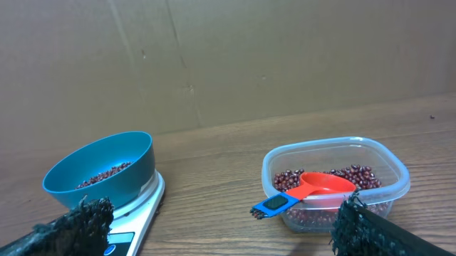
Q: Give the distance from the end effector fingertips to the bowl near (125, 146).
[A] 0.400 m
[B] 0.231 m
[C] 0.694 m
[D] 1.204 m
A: A
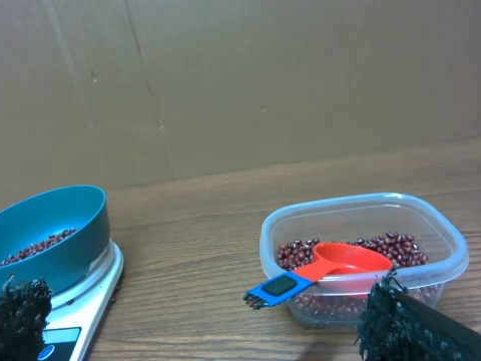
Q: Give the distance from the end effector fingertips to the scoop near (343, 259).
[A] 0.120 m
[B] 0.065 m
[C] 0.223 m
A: C
